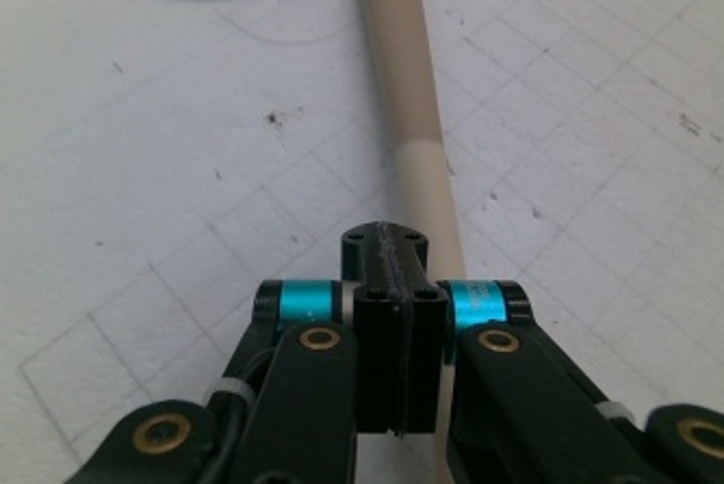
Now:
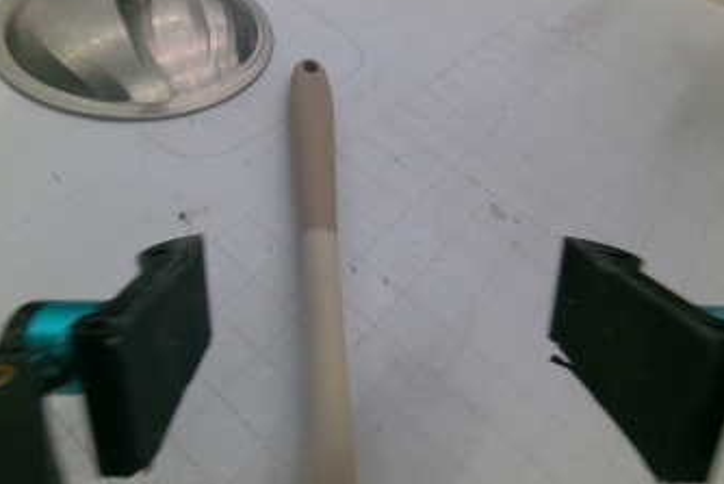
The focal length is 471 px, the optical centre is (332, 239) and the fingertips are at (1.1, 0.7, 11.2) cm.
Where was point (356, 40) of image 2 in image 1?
out of view
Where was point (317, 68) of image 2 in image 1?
out of view
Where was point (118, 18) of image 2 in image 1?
out of view
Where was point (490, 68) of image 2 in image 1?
out of view
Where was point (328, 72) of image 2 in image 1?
out of view
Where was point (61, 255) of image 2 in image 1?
[126, 162]
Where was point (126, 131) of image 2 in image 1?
[200, 9]
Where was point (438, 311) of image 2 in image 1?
[610, 256]
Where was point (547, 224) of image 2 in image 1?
out of view
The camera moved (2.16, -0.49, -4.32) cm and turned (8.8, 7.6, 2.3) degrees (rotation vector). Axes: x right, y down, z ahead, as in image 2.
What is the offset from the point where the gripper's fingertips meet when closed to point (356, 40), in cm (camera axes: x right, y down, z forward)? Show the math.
Match in image 1: out of view, so can't triangulate
Depth ≈ 29.1 cm
Right of the camera = (x - centre x) * depth / focal length = (356 - 332) * 29.1 / 471 = 1.5 cm
Down from the camera = (y - centre y) * depth / focal length = (40 - 239) * 29.1 / 471 = -12.3 cm
Offset = (right, down, depth) - fingertips = (1.5, -12.3, 29.1) - (1.1, 0.7, 11.2) = (0.4, -13.0, 17.9) cm
Between the fingers? no
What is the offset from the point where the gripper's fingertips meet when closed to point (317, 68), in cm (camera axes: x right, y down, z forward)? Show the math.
Match in image 1: out of view, so can't triangulate
Depth ≈ 25.4 cm
Right of the camera = (x - centre x) * depth / focal length = (317 - 332) * 25.4 / 471 = -0.8 cm
Down from the camera = (y - centre y) * depth / focal length = (68 - 239) * 25.4 / 471 = -9.2 cm
Offset = (right, down, depth) - fingertips = (-0.8, -9.2, 25.4) - (1.1, 0.7, 11.2) = (-1.9, -9.9, 14.2) cm
Between the fingers? no
